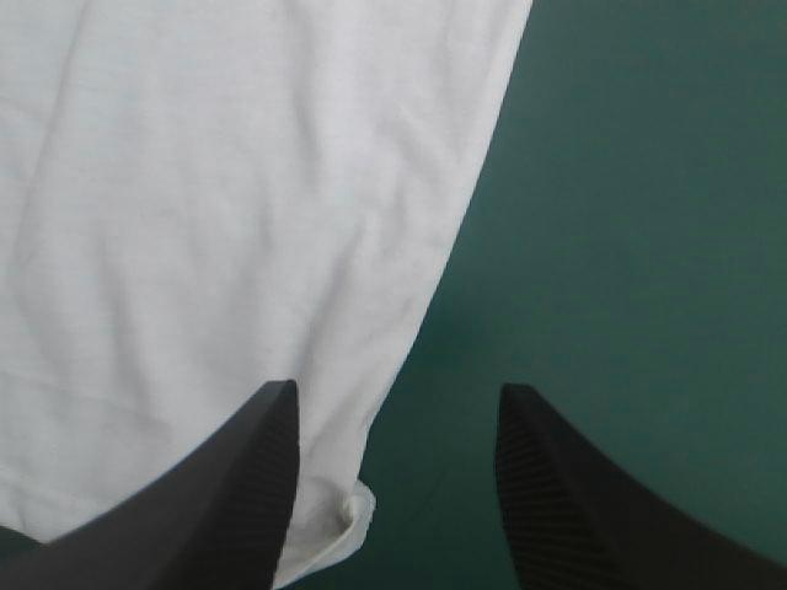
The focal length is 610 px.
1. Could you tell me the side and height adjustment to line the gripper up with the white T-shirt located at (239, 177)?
Left: 5.8 centimeters / up: 2.5 centimeters.
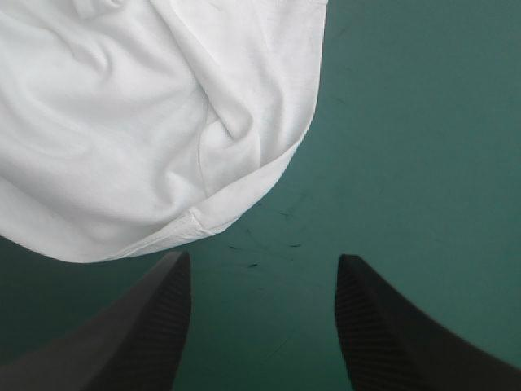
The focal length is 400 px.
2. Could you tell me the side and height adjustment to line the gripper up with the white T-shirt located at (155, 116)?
Left: 6.7 centimeters / up: 2.0 centimeters.
